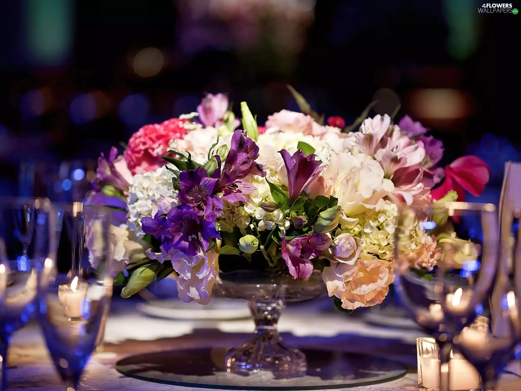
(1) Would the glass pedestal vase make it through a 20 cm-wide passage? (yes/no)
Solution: yes
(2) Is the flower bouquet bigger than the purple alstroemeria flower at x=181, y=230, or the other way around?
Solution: I think the flower bouquet.
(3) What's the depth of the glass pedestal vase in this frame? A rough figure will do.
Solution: 120 cm from the camera.
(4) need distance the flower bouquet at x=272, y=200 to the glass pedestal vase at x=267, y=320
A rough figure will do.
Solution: Roughly 17 cm.
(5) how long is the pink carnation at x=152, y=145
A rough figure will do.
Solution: around 8 cm
